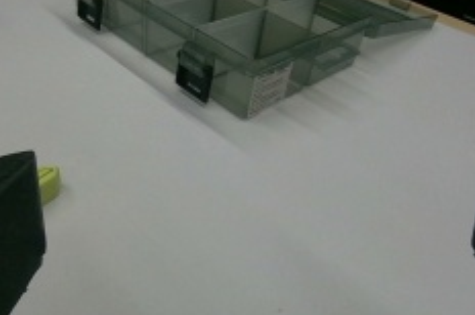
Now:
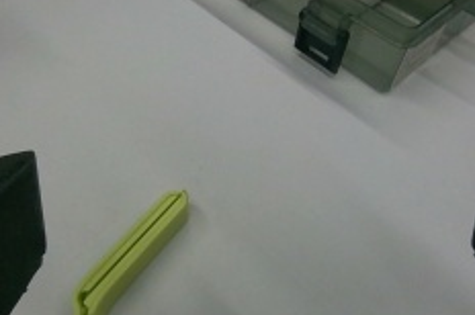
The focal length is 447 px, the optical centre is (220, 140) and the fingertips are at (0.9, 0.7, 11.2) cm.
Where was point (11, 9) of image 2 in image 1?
out of view
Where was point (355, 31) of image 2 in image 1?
[217, 66]
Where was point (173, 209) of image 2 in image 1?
[43, 178]
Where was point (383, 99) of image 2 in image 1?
[244, 124]
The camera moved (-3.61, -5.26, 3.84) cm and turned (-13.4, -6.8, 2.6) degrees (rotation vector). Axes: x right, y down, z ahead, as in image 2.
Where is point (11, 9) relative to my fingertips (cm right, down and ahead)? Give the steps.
Match in image 1: out of view, so can't triangulate
Estimated depth ≈ 26.2 cm
Right of the camera ≈ -12.4 cm
Down from the camera ≈ -7.8 cm
From the fingertips = (right, down, depth) - fingertips = (-12.4, -7.8, 26.2) - (0.9, 0.7, 11.2) = (-13.3, -8.5, 15.0) cm
Between the fingers? no
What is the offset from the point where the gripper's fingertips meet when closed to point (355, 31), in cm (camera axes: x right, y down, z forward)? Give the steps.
Match in image 1: (217, 66)
Lens distortion: small
With the camera's turn undone = (217, 66) rotated by (13.4, 6.8, -2.6) degrees = (266, -50)
Disparity in x = 266 - 355 = -89 px
Pixels from centre = 266 - 220 = 46 px
Depth = (focal length * move right - pixels from centre * move ahead) / disparity = (447 * (-3.61) - 46 * 3.84) / (-89) = (-1613.67 - 176.64) / (-89) = -1790.31 / (-89) = 20.1 cm
Right of the camera = (x - centre x) * depth / focal length = (355 - 220) * 20.1 / 447 = 6.1 cm
Down from the camera = (y - centre y) * depth / focal length = (31 - 140) * 20.1 / 447 = -4.9 cm
From the fingertips = (right, down, depth) - fingertips = (6.1, -4.9, 20.1) - (0.9, 0.7, 11.2) = (5.2, -5.6, 8.9) cm
Between the fingers? no
